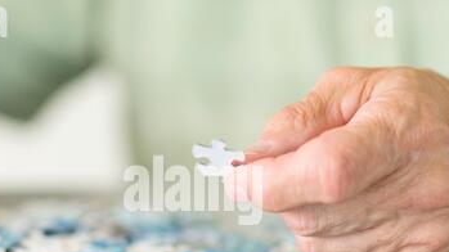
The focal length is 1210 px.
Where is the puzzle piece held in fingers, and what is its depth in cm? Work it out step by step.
Pixel: (215, 158)
Edge pixels: (193, 156), (243, 160)
Apparent size = √((243 − 193)² + (160 − 156)²) = 50 px
True size ≈ 1.9 cm
Distance = focal length × true size ÷ apparent size = 1210 × 1.9 ÷ 50 = 46.0 cm
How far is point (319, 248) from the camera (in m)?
0.47
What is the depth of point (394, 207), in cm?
46.8
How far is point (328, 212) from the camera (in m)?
0.46
